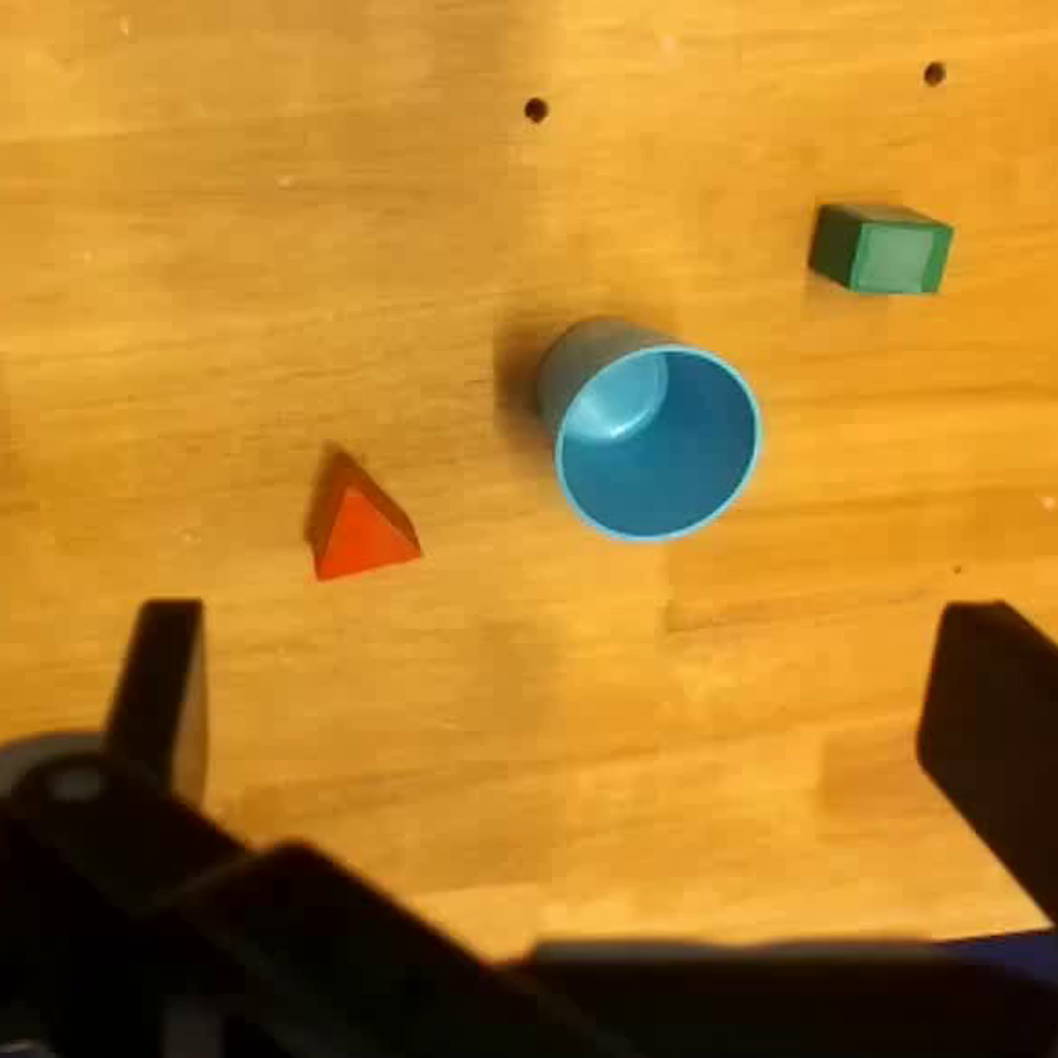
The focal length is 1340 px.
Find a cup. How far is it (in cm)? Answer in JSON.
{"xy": [653, 419], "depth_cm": 58.3}
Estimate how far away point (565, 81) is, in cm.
53.1
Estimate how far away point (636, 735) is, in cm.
65.5
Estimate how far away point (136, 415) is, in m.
0.575
